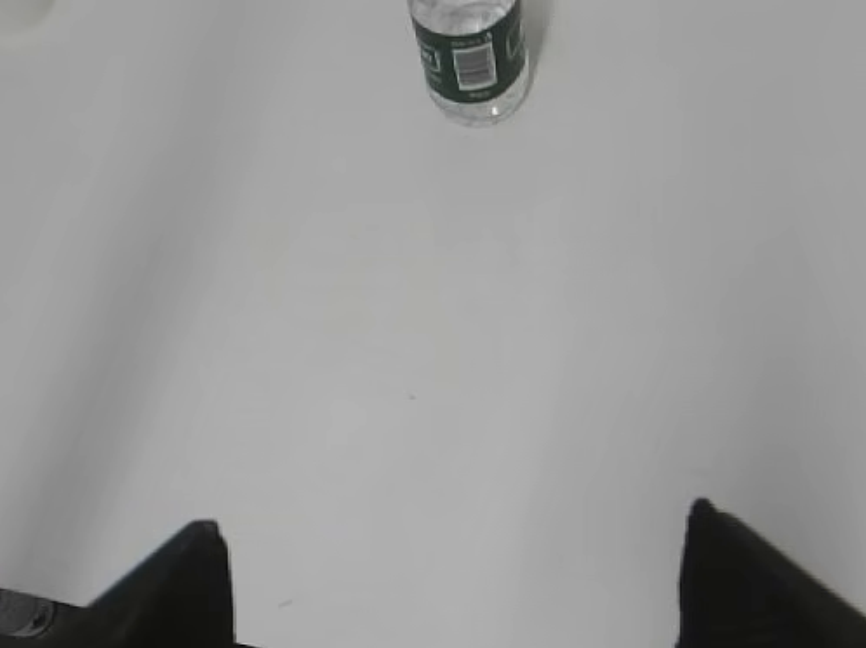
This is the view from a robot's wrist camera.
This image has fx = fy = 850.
In the wrist camera view, aligning the jaws with the bottle at x=468, y=59 takes a move of 0.014 metres right and 0.045 metres up.
The bottle at x=468, y=59 lies ahead of the gripper tips, along the gripper axis, by 0.350 metres.
